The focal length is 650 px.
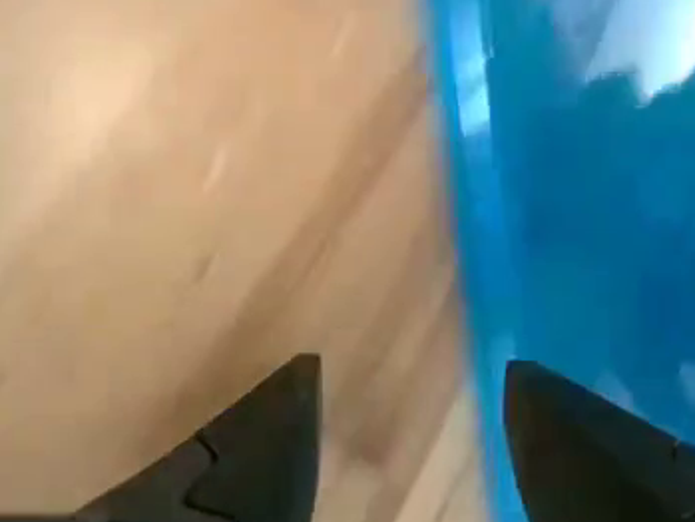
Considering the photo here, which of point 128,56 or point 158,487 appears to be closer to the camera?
point 158,487

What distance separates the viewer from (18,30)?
8.8 cm

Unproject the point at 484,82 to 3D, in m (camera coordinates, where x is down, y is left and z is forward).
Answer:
(-0.037, -0.029, 0.136)

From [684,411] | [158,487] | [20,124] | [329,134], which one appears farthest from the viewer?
[684,411]

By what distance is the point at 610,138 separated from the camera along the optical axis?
0.158m

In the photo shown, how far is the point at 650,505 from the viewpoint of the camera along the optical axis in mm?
62

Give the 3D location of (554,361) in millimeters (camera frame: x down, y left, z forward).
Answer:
(23, -48, 148)

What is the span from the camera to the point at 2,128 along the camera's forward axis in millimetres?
87

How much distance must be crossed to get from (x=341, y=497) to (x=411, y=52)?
0.087m

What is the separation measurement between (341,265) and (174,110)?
0.040 m

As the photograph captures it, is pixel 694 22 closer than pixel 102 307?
No

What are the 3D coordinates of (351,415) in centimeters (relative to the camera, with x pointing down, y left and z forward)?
(3.0, -0.1, 12.3)

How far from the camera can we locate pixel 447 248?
0.444ft

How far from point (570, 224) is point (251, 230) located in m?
0.080

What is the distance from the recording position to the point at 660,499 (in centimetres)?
6.0

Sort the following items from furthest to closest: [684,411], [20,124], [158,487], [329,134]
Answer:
[684,411] → [329,134] → [20,124] → [158,487]

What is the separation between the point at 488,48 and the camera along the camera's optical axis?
13.6cm

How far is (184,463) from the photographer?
2.63 inches

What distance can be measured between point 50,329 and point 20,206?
1.8 cm

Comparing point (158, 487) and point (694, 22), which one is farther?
point (694, 22)

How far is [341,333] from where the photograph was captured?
0.121 m

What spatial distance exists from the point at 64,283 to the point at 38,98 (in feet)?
0.084

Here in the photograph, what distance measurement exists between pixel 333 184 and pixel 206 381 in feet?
0.136
